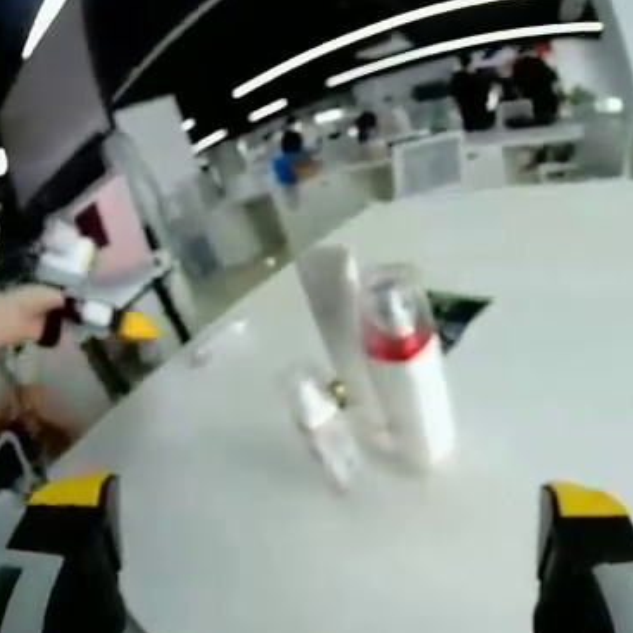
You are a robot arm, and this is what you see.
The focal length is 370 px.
**Question:** Test: the small bottle located at [402, 349] width greater than 37 mm? Return a boolean.
**Answer:** True

**Question:** How far off is the small bottle located at [402, 349] from whoever took this picture? Tell me briefly.
**Answer:** Maybe 216 mm.

